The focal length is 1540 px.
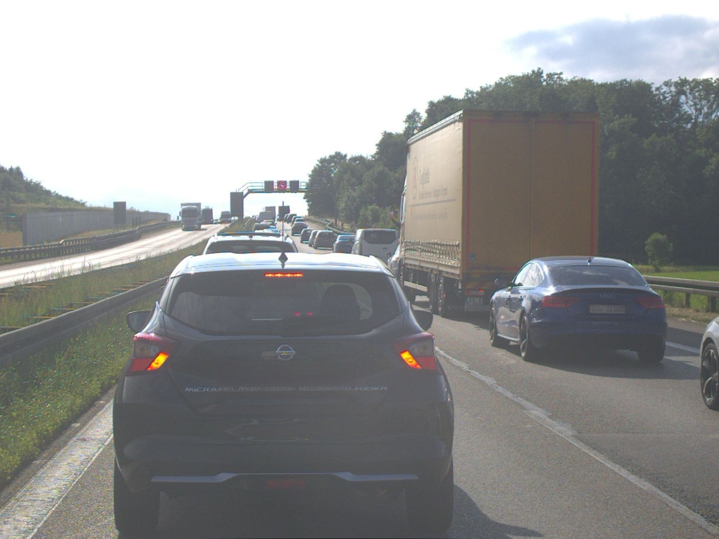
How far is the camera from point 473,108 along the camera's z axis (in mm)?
28206

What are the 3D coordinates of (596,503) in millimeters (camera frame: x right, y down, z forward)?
(1407, 1380, 9183)

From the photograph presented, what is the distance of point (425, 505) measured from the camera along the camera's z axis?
25.7 feet

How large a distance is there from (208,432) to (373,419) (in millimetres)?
810

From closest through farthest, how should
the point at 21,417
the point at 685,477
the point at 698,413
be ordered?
the point at 685,477, the point at 21,417, the point at 698,413

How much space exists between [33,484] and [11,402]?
242 cm

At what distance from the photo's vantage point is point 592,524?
332 inches

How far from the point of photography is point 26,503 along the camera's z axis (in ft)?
29.6

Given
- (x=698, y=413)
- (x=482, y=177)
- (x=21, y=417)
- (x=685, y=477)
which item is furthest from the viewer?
(x=482, y=177)

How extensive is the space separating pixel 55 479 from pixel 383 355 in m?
3.27

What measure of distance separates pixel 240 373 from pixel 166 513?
1016 millimetres

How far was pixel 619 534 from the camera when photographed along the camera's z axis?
828 cm

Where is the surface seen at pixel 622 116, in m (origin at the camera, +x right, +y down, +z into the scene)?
(4.83, -2.80, 28.39)

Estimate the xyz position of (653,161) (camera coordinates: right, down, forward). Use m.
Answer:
(5.39, -1.97, 28.37)

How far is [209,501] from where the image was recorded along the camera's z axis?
7953 millimetres

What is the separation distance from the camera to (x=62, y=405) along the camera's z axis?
12994mm

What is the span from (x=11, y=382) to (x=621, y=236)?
16914 millimetres

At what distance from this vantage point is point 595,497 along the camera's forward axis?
30.8 ft

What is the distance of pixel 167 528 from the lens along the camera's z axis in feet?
25.9

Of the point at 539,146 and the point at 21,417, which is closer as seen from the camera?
the point at 21,417

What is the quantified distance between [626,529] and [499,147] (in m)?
20.6

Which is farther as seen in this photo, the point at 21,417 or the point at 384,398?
the point at 21,417
